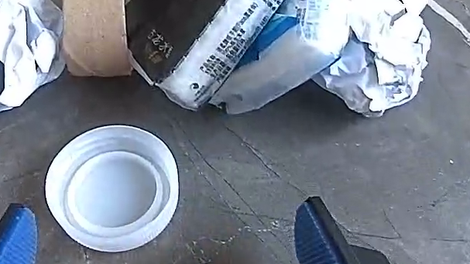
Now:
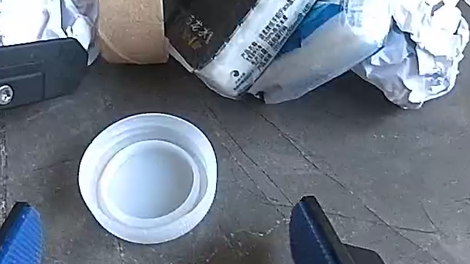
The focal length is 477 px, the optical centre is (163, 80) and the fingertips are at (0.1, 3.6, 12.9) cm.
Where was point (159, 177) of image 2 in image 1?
[124, 187]
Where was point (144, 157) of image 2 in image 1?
[109, 168]
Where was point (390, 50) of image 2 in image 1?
[348, 60]
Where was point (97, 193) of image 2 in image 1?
[64, 204]
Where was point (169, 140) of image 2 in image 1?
[133, 151]
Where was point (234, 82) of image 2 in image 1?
[194, 94]
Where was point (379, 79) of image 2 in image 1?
[339, 88]
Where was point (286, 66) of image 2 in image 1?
[245, 78]
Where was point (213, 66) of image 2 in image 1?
[172, 79]
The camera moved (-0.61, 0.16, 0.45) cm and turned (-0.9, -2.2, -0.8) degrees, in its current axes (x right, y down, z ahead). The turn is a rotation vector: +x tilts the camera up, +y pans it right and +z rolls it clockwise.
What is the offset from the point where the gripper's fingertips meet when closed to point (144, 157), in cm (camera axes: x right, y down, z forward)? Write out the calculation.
Match in image 1: (109, 168)
Lens distortion: small
With the camera's turn undone = (109, 168) rotated by (0.9, 2.2, 0.8) degrees = (126, 159)
Shift in x = 126 − 144 = -18 px
Pixels from centre = 126 − 163 = -37 px
Depth = (focal length × move right − pixels from centre × move ahead) / shift = (477 × (-0.61) − (-37) × 0.45) / (-18) = (-290.97 − (-16.65)) / (-18) = -274.32 / (-18) = 15.2 cm
Right of the camera = (x − centre x) × depth / focal length = (144 − 163) × 15.2 / 477 = -0.6 cm
Down from the camera = (y − centre y) × depth / focal length = (157 − 80) × 15.2 / 477 = 2.5 cm
From the fingertips = (right, down, depth) − fingertips = (-0.6, 2.5, 15.2) − (0.1, 3.6, 12.9) = (-0.7, -1.1, 2.3) cm
Would the fingertips close on that exact spot? no
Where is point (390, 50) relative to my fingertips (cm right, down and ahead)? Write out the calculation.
Match in image 1: (348, 60)
Lens distortion: too large to triangulate
Estimated depth ≈ 13.2 cm
Right of the camera ≈ 6.8 cm
Down from the camera ≈ -0.9 cm
From the fingertips = (right, down, depth) − fingertips = (6.8, -0.9, 13.2) − (0.1, 3.6, 12.9) = (6.7, -4.5, 0.3) cm
Would the fingertips close on that exact spot? no
